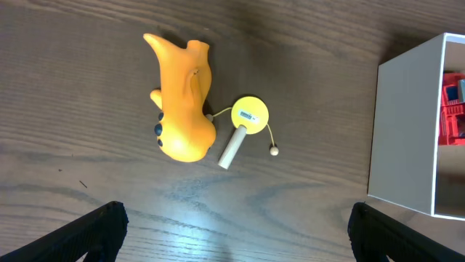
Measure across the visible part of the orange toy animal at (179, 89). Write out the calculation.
Real size ≈ 13.0 cm
Edges: (176, 46), (186, 162)
Apparent size = √((186 - 176)² + (162 - 46)²) = 116 px
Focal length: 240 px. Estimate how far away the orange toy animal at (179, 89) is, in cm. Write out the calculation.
Depth = focal length · real size / apparent size = 240 · 13.0 / 116 = 26.9 cm
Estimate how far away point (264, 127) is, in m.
0.323
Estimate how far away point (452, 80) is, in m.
0.292
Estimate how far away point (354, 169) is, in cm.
32.7
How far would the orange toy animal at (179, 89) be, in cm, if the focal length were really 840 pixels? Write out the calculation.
Depth = focal length · real size / apparent size = 840 · 13.0 / 116 = 94.1 cm
